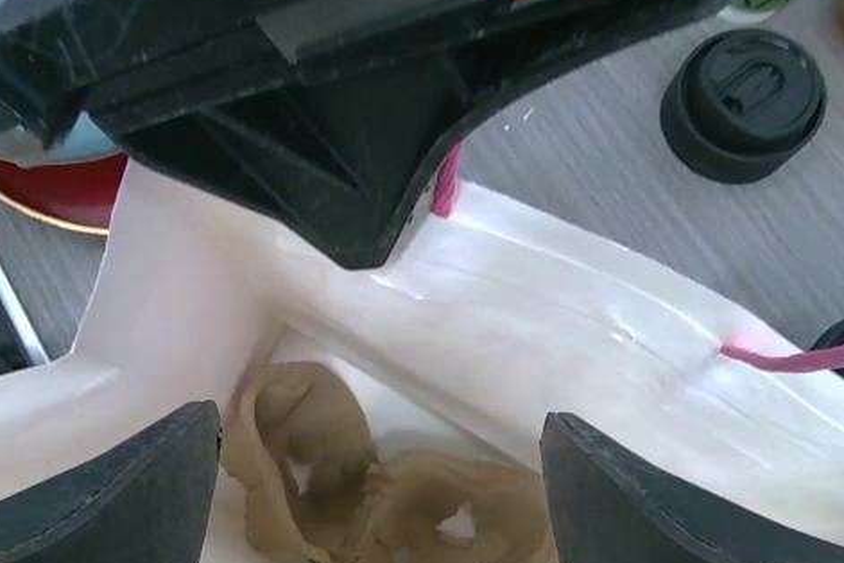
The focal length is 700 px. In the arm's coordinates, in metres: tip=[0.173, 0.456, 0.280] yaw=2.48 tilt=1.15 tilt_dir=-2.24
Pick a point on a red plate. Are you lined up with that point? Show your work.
Red plate: at (61, 194)
Spot straight below the gripper: (377, 496)
Error right in the picture ≈ -0.192 m
Error up in the picture ≈ 0.176 m
Picture right, in the arm's axes = (cos(yaw), sin(yaw)) = (cos(2.48), sin(2.48)) = (-0.789, 0.614)
Picture up, in the arm's axes = (-sin(yaw), cos(yaw)) = (-0.614, -0.789)
Move = error right * picture right + error up * picture up = -0.192 * (-0.789, 0.614) + 0.176 * (-0.614, -0.789) = (0.043, -0.257) m
Target = tip + move = (0.173, 0.456) + (0.043, -0.257) = (0.216, 0.199) m
Length of the move = sqrt(0.043^2 + (-0.257)^2) = 0.261 m
Lined up (within 0.02 m)? 0.261 >= 0.02, so no
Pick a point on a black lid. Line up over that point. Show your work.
Black lid: at (742, 104)
Spot straight below the gripper: (377, 496)
Error right in the picture ≈ 0.214 m
Error up in the picture ≈ 0.226 m
Picture right, in the arm's axes = (cos(yaw), sin(yaw)) = (cos(2.48), sin(2.48)) = (-0.789, 0.614)
Picture up, in the arm's axes = (-sin(yaw), cos(yaw)) = (-0.614, -0.789)
Move = error right * picture right + error up * picture up = 0.214 * (-0.789, 0.614) + 0.226 * (-0.614, -0.789) = (-0.308, -0.047) m
Target = tip + move = (0.173, 0.456) + (-0.308, -0.047) = (-0.135, 0.409) m
Length of the move = sqrt((-0.308)^2 + (-0.047)^2) = 0.312 m
Lined up already (within 0.02 m)? 0.312 >= 0.02, so no
